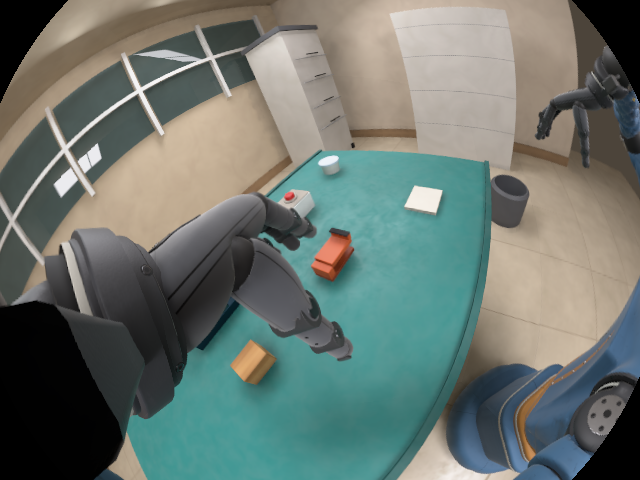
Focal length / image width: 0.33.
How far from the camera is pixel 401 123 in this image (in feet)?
8.945

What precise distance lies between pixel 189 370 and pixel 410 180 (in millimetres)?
940

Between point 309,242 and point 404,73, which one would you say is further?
point 404,73

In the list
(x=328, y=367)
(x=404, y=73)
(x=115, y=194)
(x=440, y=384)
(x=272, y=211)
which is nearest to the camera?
(x=272, y=211)

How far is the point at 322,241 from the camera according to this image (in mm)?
617

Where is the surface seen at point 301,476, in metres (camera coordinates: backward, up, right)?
(-0.202, -0.429, -0.034)

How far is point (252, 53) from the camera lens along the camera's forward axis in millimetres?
1854

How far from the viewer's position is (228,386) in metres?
0.374

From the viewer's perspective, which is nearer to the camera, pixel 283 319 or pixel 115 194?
pixel 283 319

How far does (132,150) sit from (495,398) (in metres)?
3.353

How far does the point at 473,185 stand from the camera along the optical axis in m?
0.570

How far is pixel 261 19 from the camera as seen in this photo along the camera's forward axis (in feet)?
6.369

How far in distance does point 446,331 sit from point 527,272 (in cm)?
133.3

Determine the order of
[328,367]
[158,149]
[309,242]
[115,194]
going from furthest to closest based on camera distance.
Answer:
[158,149] > [115,194] > [309,242] > [328,367]

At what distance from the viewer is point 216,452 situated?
0.250 m

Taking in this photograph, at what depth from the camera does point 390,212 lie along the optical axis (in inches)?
24.01

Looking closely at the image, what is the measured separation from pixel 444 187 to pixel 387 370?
589 mm

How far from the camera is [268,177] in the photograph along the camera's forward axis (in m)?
3.096

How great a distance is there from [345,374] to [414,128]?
3.337 m

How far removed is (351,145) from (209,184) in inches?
85.12

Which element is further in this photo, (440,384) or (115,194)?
(115,194)

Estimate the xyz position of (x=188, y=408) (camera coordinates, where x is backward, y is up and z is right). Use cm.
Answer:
(-33.9, -43.5, -33.9)

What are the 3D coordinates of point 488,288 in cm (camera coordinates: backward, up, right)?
(-101.0, -30.9, 107.5)
